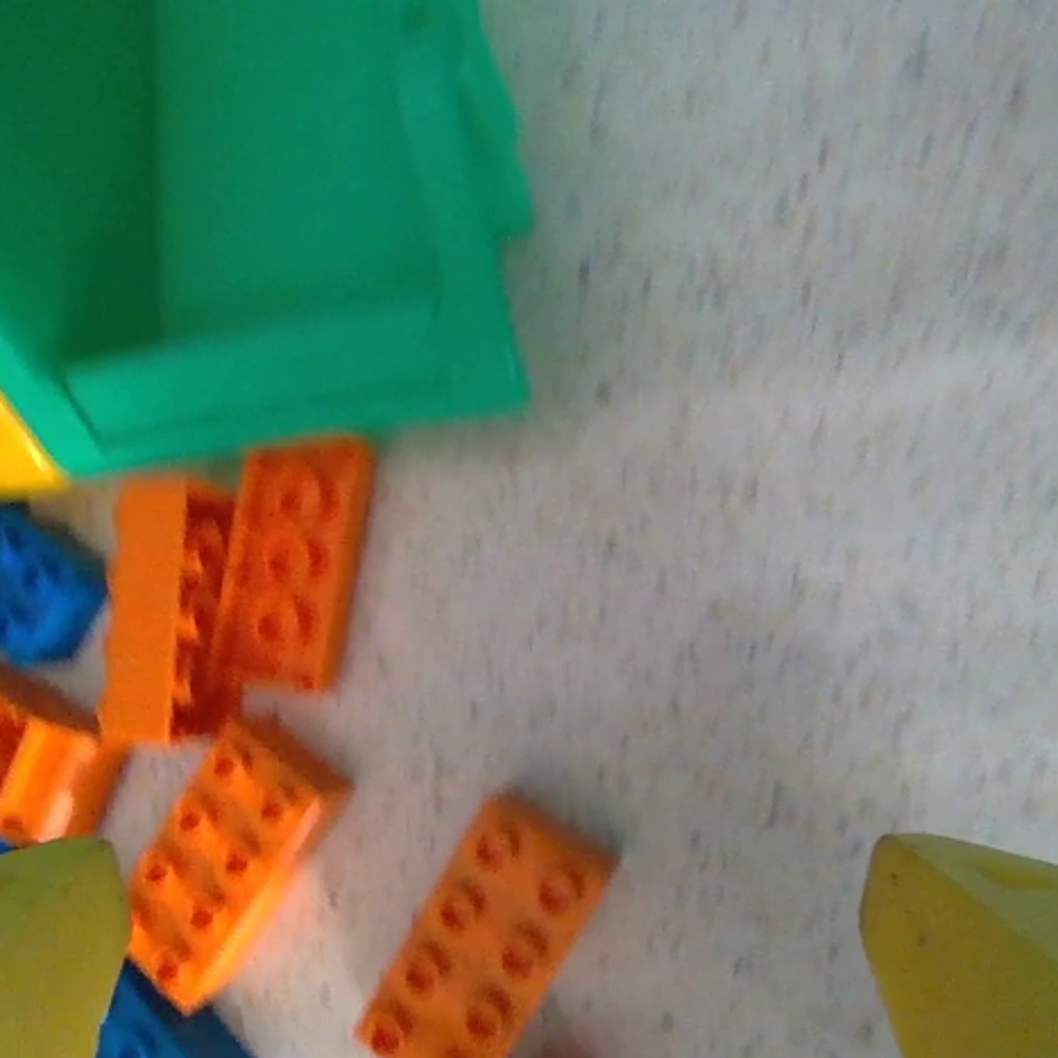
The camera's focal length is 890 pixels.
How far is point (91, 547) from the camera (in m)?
0.254
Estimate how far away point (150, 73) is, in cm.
25.7
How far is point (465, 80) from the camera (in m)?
0.157
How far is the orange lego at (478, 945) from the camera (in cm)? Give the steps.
True size ≈ 3.1 cm
Opposite edges: (421, 911), (547, 986)
Size in pixels = sqrt((547 - 421)^2 + (986 - 911)^2) = 147 px
Distance from the camera = focal length * true size / size in pixels = 890 * 3.1 / 147 = 18.8 cm
